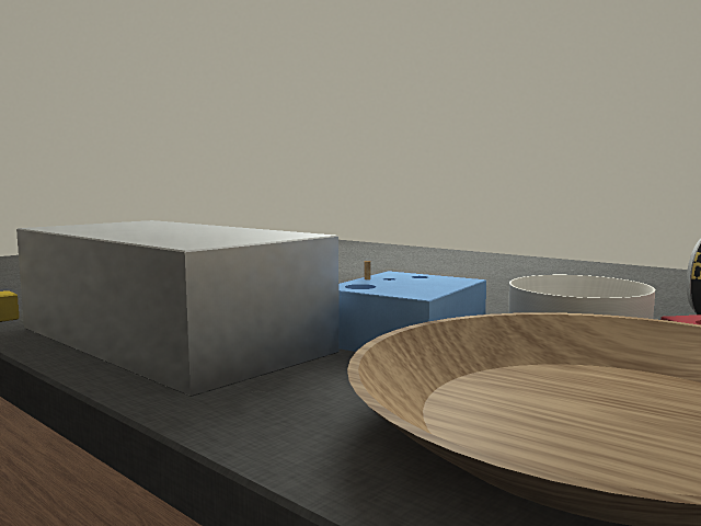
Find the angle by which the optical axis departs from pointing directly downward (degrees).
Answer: 82 degrees.
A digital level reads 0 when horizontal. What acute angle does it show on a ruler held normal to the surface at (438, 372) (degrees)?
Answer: 55 degrees.
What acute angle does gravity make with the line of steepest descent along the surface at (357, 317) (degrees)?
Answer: 0 degrees.
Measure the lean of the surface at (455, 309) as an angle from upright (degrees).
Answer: 0 degrees.
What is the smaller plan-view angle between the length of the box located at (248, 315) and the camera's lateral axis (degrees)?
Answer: 43 degrees.
